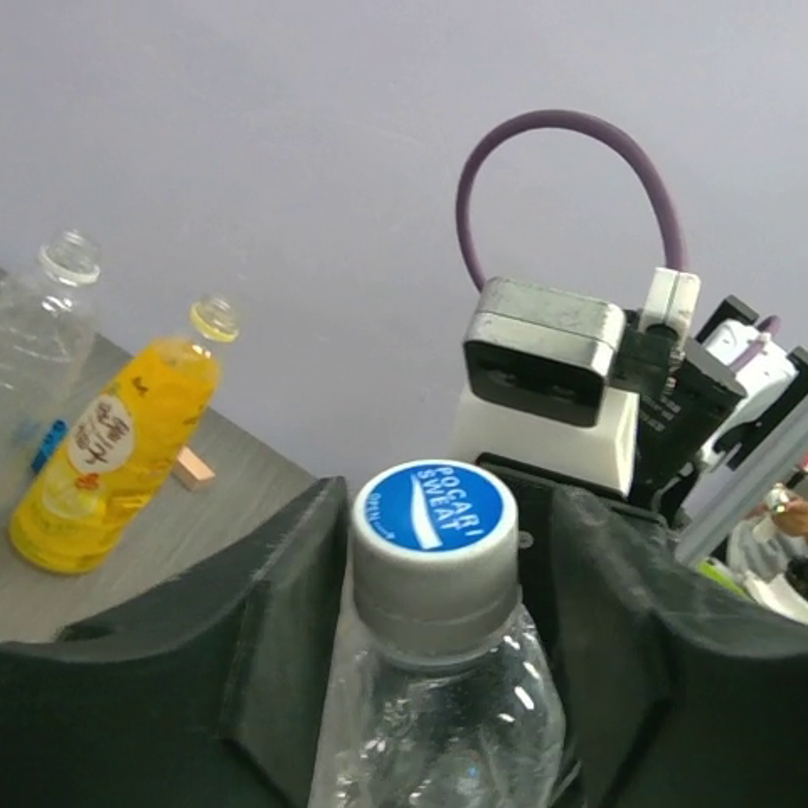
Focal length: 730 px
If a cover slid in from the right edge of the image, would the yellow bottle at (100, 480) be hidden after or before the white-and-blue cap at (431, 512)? after
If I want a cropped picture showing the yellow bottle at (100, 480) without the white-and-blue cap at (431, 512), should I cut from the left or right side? right
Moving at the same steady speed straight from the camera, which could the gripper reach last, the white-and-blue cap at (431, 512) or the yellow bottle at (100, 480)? the yellow bottle
